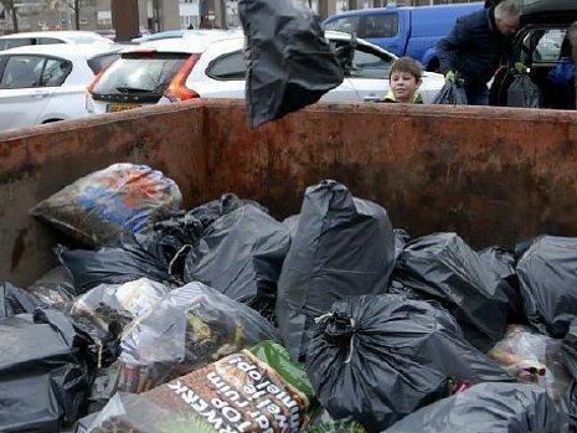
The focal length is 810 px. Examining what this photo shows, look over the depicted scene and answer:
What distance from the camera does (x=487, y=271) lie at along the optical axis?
129 inches

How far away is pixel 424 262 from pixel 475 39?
126 inches

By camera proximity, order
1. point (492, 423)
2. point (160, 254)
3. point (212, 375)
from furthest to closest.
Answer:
point (160, 254) > point (212, 375) > point (492, 423)

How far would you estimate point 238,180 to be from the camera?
14.6ft

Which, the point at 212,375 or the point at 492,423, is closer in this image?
the point at 492,423

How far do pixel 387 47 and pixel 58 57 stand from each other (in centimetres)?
757

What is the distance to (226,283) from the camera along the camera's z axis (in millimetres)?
3302

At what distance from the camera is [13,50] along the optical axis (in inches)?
336

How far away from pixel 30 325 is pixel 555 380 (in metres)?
1.75

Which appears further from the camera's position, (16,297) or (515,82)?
(515,82)

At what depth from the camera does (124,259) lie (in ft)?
11.4

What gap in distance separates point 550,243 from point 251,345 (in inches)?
51.6

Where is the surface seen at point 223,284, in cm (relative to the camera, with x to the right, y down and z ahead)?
(-26, 28, 330)

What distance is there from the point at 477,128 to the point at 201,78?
301 cm

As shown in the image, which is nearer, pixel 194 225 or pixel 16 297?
pixel 16 297

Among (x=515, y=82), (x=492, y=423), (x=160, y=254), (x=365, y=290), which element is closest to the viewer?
(x=492, y=423)

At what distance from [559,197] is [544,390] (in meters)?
1.52

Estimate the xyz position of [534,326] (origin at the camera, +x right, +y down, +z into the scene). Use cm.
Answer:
(94, 42, 320)

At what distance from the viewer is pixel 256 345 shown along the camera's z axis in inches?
110

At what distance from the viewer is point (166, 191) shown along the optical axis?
13.1ft

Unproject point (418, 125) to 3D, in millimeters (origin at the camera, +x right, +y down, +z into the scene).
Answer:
(618, -432, 3920)

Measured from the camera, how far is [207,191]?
456 centimetres

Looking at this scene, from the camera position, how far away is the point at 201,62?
251 inches
